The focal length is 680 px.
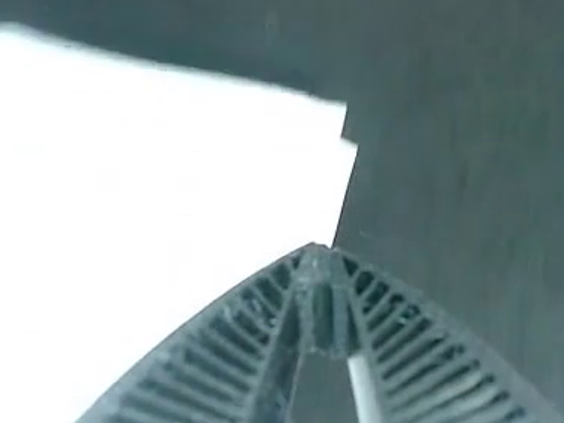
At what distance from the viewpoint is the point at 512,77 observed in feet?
0.840

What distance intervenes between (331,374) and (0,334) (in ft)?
0.427

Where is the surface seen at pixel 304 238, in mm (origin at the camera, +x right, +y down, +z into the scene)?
(9, 11, 270)

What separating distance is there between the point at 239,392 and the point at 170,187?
18.8 centimetres

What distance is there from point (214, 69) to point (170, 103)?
0.071 ft

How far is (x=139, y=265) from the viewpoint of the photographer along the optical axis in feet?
0.918

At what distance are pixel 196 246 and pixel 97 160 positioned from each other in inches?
2.04

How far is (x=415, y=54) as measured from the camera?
261 millimetres

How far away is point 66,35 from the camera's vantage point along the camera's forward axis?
282 millimetres

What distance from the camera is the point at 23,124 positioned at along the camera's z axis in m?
0.285

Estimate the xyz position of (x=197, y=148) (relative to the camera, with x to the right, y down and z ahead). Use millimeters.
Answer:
(-33, -25, 275)

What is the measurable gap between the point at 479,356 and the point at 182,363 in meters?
0.043

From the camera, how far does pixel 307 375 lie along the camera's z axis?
27.2 cm

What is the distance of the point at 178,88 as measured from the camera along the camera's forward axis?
276 mm

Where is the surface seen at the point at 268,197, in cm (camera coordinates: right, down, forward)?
(-0.5, -0.5, 27.2)

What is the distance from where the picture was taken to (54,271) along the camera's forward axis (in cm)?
28.5

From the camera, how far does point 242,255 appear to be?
274 mm

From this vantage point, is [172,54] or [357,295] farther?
[172,54]

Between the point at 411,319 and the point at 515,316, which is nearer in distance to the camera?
the point at 411,319

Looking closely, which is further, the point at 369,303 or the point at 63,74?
the point at 63,74
